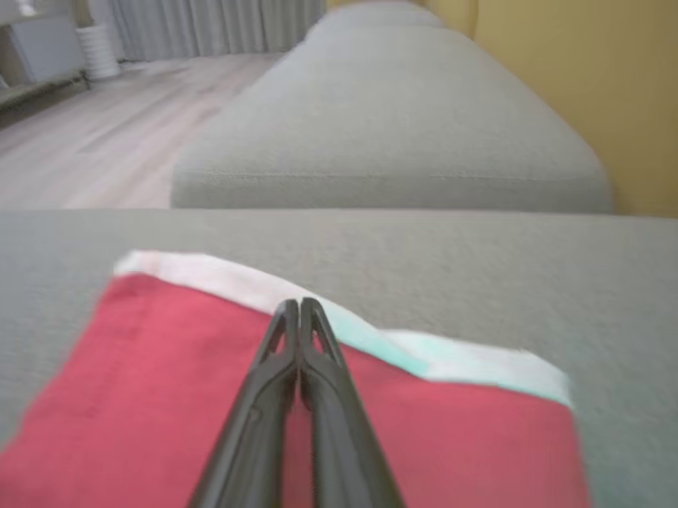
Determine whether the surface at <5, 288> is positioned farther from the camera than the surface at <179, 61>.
No

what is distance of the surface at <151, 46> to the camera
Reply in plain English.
I'd say 312 centimeters.

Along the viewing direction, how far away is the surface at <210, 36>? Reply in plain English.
308 centimeters.

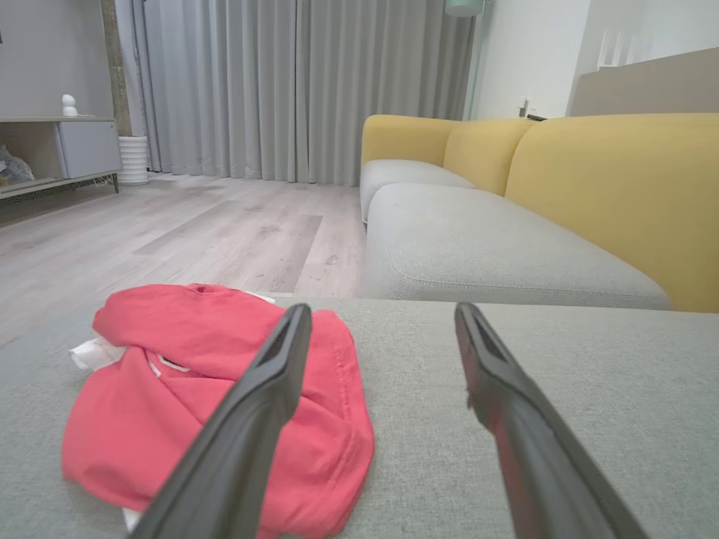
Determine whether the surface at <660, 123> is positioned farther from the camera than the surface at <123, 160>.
No

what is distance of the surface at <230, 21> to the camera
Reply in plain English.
I'd say 320 centimeters.

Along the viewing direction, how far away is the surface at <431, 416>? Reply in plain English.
25 centimeters.

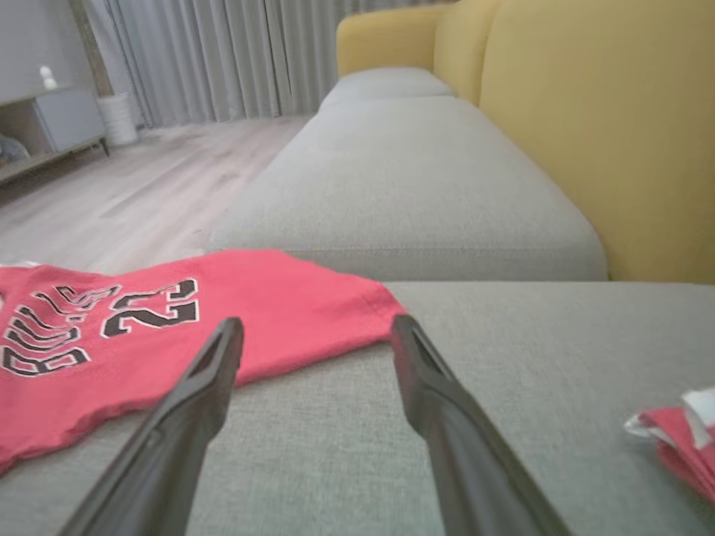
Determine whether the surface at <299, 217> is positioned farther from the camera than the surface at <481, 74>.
No

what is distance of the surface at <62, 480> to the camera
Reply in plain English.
I'd say 17 centimeters.

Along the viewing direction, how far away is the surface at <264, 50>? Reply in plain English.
315 centimeters.

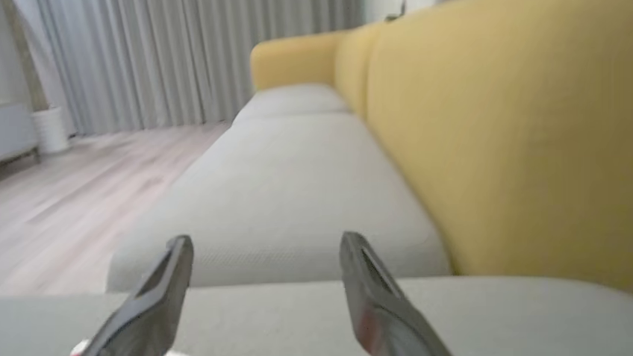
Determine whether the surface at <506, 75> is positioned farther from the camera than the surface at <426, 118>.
No

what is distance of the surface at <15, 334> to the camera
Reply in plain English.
I'd say 32 centimeters.

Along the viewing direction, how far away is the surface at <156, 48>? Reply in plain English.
338 centimeters.

